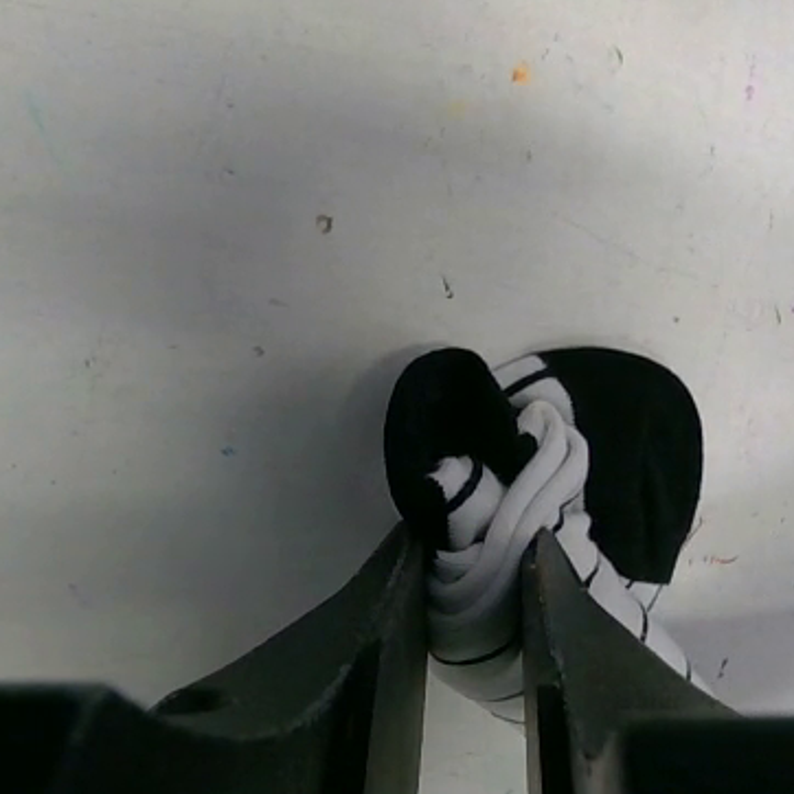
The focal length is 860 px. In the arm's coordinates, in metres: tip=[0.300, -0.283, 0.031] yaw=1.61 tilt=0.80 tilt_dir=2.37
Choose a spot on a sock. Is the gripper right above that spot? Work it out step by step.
Sock: at (597, 430)
Spot straight below the gripper: (480, 544)
Error right in the image ≈ 0.035 m
Error up in the image ≈ 0.010 m
Image right, in the arm's axes = (cos(yaw), sin(yaw)) = (cos(1.61), sin(1.61)) = (-0.039, 0.999)
Image up, in the arm's axes = (-sin(yaw), cos(yaw)) = (-0.999, -0.039)
Move = error right · image right + error up · image up = 0.035 · (-0.039, 0.999) + 0.010 · (-0.999, -0.039) = (-0.011, 0.035) m
New position = tip + move = (0.300, -0.283) + (-0.011, 0.035) = (0.289, -0.248) m
Distance to move = √((-0.011)² + 0.035²) = 0.037 m
Lined up (within 0.02 m)? 0.037 ≥ 0.02, so no
